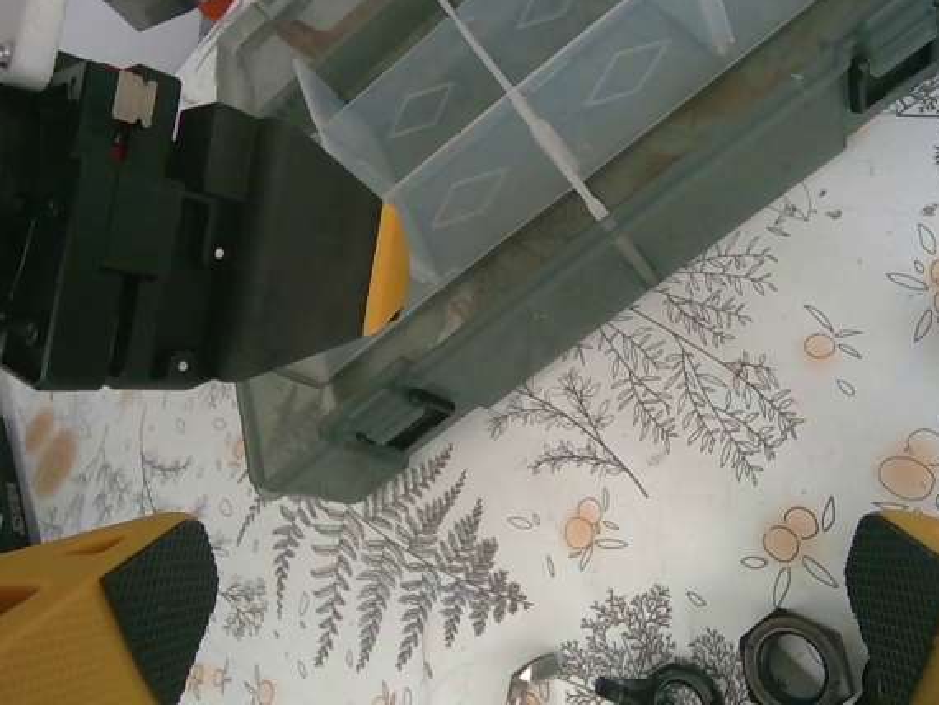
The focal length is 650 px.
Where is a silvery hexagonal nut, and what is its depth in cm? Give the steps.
Pixel: (781, 623)
Endpoints: (742, 657), (847, 657)
Size in pixels = 847 - 742 = 105 px
True size ≈ 2.4 cm
Distance from the camera = focal length × true size / size in pixels = 650 × 2.4 / 105 = 14.9 cm
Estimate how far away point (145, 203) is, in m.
0.120
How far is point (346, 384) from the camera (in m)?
0.282
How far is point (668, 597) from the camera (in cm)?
18.7
